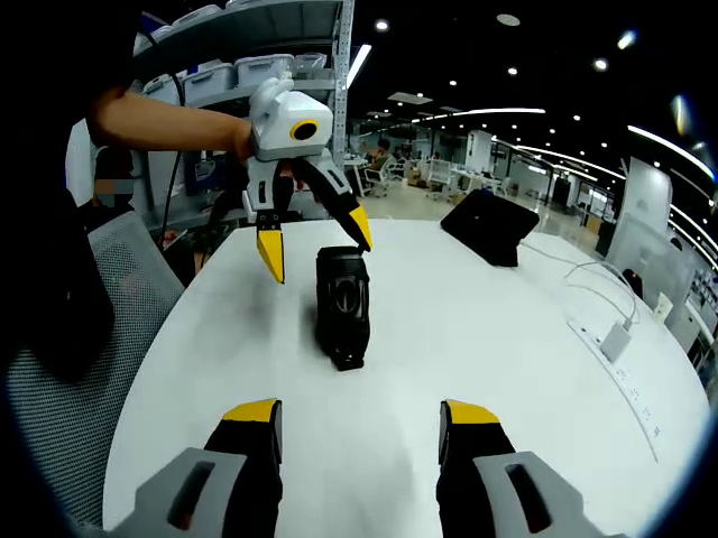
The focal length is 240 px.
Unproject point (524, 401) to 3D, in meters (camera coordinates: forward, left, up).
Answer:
(0.169, -0.157, -0.112)

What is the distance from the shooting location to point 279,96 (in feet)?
0.525

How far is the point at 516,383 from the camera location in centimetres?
18.8

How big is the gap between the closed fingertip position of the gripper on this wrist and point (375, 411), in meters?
0.062

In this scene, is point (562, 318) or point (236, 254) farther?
point (236, 254)

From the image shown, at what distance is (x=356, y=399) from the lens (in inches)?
7.16

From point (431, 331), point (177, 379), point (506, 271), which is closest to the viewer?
point (177, 379)

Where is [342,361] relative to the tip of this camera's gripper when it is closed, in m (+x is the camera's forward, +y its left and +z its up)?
(0.079, 0.020, -0.006)

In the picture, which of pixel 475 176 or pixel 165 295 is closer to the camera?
pixel 165 295

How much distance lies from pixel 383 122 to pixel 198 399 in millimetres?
6476

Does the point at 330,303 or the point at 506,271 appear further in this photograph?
the point at 506,271

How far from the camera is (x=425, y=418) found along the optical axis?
0.545 feet

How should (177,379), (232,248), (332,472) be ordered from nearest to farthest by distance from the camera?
(332,472)
(177,379)
(232,248)

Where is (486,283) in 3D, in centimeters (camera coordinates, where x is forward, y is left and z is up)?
(35.2, -20.5, 0.4)

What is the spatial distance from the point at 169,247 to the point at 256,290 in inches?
35.65

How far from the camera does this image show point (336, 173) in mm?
237

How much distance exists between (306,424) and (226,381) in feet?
0.288

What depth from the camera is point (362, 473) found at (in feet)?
0.416

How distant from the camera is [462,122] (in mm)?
4544

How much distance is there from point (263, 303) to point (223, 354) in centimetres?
9.4

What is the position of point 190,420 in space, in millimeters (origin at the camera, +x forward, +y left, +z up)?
(139, 146, -116)

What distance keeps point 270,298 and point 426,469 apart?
0.863 feet

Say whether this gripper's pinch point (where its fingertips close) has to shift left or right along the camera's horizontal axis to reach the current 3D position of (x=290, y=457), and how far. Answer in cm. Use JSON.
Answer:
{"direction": "left", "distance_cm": 5.5}

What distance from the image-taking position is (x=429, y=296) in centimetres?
31.3

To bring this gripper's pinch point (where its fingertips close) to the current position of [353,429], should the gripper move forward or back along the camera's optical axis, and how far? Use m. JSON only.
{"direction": "forward", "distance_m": 0.032}

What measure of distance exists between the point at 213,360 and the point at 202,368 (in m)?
0.016

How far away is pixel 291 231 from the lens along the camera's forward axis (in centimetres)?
51.4
